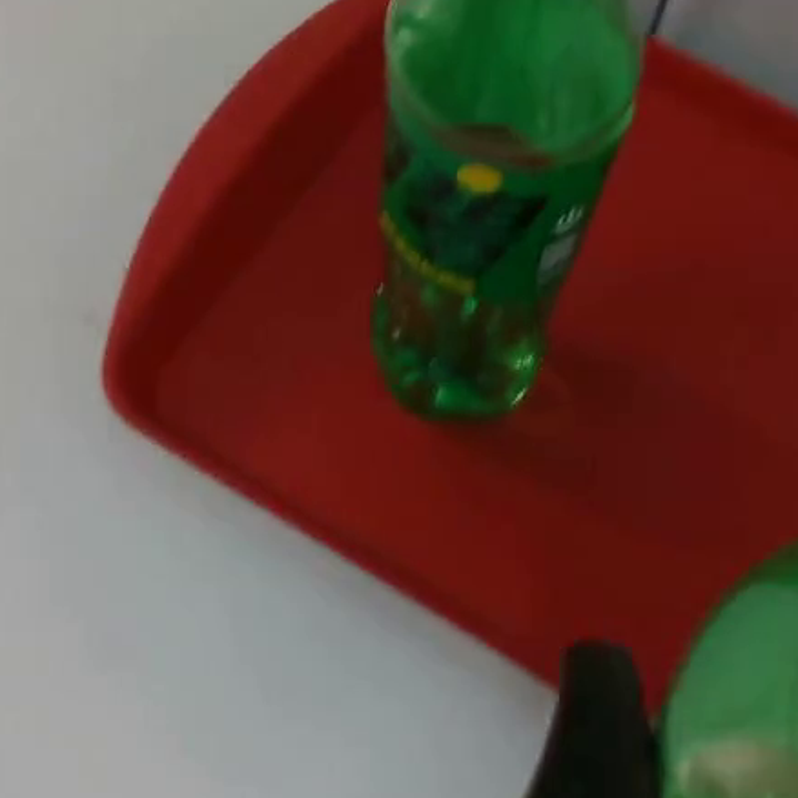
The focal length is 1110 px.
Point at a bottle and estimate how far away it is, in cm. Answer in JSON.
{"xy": [512, 48], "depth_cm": 25.1}
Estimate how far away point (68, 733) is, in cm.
35.9
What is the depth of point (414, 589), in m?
0.39
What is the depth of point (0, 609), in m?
0.37
